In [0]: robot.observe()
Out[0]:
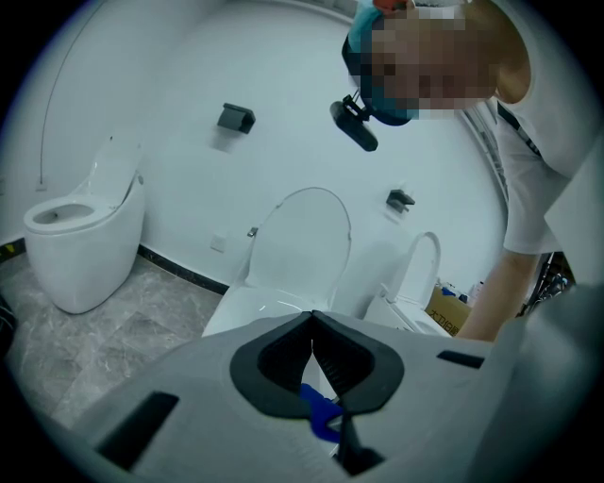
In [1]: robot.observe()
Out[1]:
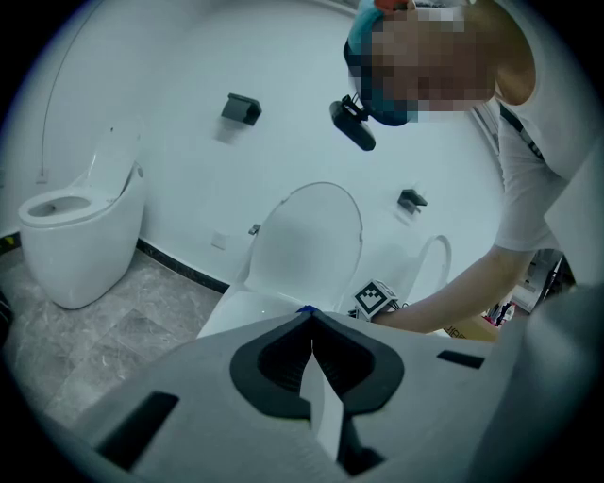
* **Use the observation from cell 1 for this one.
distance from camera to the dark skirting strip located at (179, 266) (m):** 0.733
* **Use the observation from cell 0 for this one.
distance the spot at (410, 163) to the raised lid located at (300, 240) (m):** 1.018
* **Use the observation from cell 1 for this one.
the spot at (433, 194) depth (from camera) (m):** 0.827
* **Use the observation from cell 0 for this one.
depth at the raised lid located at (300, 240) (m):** 0.504
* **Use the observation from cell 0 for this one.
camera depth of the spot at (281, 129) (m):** 0.668
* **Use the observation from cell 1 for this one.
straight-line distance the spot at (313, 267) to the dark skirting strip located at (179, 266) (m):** 0.881
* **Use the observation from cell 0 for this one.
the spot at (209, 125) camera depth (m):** 0.589
